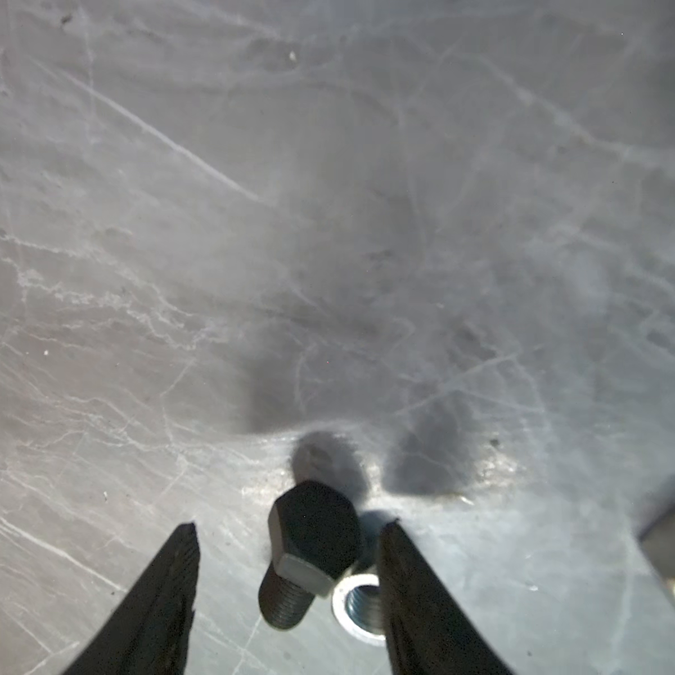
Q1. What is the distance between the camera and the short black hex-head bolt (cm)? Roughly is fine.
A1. 10 centimeters.

